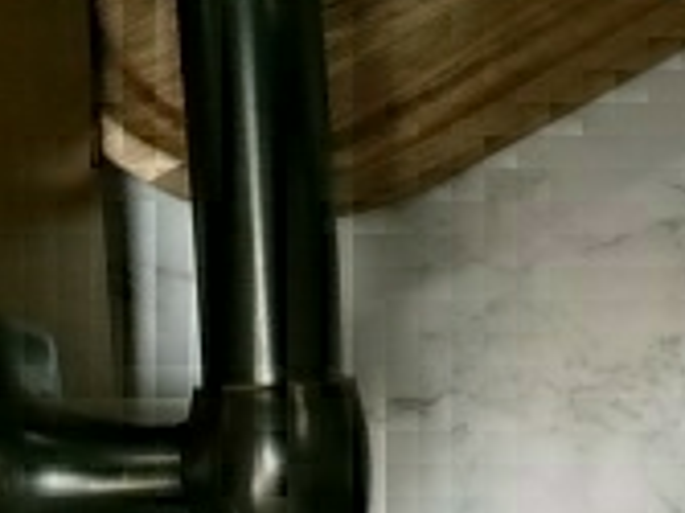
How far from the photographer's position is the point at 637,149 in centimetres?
25.8

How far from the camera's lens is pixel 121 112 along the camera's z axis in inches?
10.67

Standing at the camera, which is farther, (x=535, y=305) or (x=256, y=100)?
(x=535, y=305)

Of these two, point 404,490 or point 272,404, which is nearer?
point 272,404

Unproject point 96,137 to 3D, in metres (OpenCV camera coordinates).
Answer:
(-0.049, -0.024, 0.268)

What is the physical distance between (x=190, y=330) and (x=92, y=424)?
3.11 inches

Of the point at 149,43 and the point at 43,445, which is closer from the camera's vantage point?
the point at 43,445

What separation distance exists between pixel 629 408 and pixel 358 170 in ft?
0.246

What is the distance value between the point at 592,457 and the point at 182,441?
0.102 metres

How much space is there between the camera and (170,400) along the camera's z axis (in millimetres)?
279

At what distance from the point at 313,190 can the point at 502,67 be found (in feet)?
0.241

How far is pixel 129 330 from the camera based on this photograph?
281mm

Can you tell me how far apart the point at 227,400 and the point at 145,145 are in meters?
0.092

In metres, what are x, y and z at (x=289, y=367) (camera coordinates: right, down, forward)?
(-0.008, 0.016, 0.190)

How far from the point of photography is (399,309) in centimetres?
27.1

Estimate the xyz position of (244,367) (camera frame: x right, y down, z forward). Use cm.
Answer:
(-1.4, 1.6, 19.1)

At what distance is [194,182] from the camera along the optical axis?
7.78 inches

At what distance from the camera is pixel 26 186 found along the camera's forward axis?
0.784 feet

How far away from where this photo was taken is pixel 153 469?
0.635 ft

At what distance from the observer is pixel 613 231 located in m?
0.259
